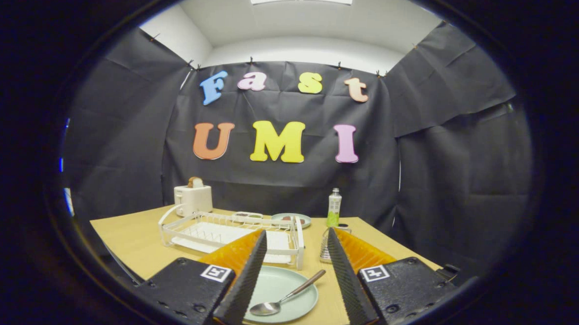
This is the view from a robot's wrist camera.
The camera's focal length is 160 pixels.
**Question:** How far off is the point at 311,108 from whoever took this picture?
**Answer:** 108.7 centimetres.

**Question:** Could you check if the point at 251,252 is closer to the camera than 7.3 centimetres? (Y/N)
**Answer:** N.

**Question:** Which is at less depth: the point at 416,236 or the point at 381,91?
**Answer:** The point at 416,236.

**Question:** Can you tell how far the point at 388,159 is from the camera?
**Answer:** 100.1 centimetres.

